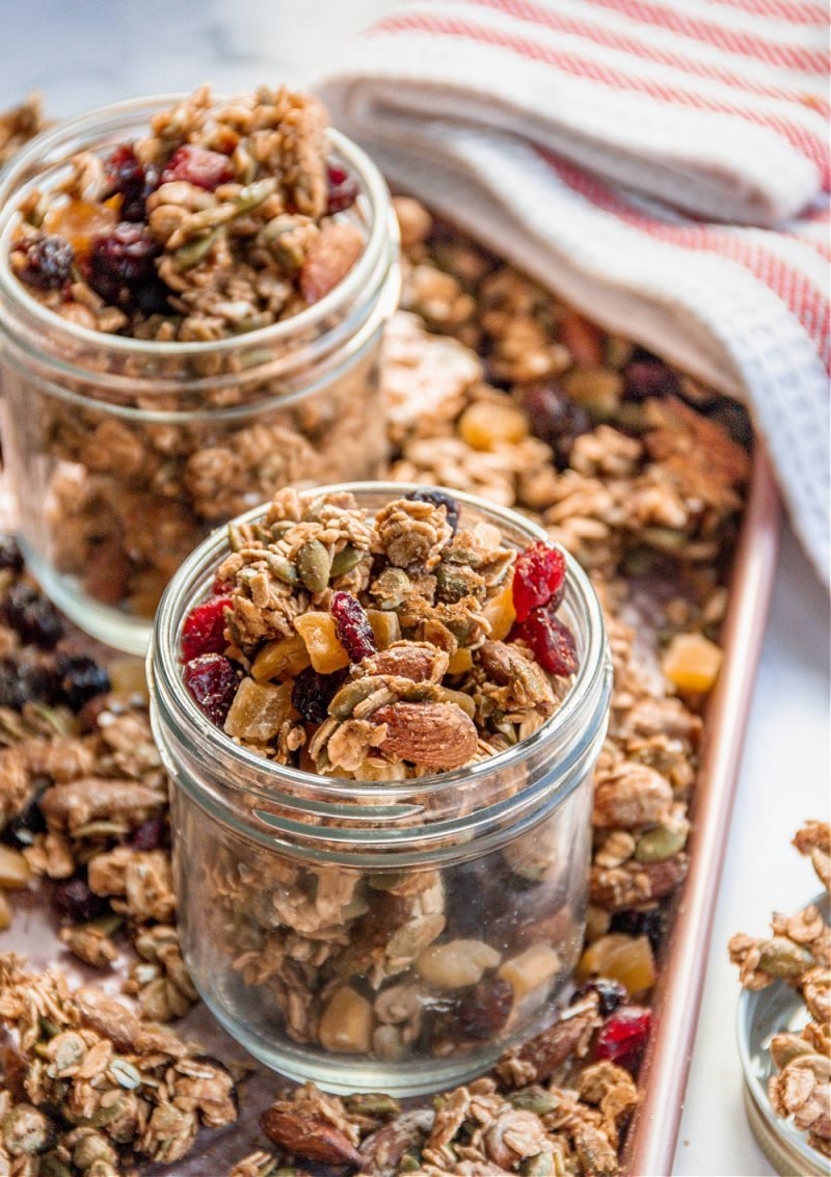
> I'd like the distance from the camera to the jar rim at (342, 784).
43.5cm.
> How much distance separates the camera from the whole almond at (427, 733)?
43.4cm.
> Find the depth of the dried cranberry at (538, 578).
46.4cm.
